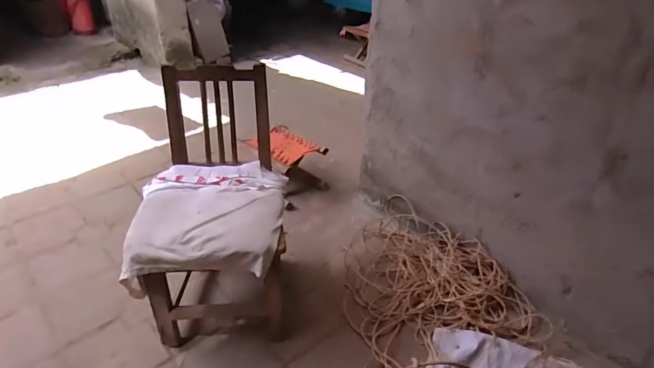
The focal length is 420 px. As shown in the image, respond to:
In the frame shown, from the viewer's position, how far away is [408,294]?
1245 millimetres

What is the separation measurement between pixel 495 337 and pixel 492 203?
369 millimetres

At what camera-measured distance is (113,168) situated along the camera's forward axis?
1.866m

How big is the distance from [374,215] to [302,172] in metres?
0.336

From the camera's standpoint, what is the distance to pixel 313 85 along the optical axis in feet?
8.891

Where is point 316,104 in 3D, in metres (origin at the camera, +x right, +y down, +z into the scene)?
(-0.066, -0.520, 2.733)

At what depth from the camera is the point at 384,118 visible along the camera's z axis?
1409 millimetres

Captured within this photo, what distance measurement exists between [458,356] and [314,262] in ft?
1.658

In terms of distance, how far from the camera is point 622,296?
3.436 feet

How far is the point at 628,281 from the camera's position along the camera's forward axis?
1.024 m

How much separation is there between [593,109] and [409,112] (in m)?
0.524

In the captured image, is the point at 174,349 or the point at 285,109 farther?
the point at 285,109

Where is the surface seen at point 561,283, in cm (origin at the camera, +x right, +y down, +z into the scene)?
(64.9, 27.7, 115.7)

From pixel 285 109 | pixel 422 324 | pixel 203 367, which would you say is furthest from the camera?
pixel 285 109

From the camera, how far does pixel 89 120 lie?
2119 millimetres

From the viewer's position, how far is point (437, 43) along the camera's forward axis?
3.740ft

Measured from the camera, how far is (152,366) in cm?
102.3

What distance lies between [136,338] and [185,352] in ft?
0.466

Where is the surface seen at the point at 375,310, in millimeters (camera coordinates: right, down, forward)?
(140, 362, 1197)

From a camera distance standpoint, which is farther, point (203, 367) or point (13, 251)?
point (13, 251)

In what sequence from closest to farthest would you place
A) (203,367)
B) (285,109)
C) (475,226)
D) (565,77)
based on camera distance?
(565,77)
(203,367)
(475,226)
(285,109)

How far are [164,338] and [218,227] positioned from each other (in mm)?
354

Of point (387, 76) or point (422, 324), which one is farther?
point (387, 76)
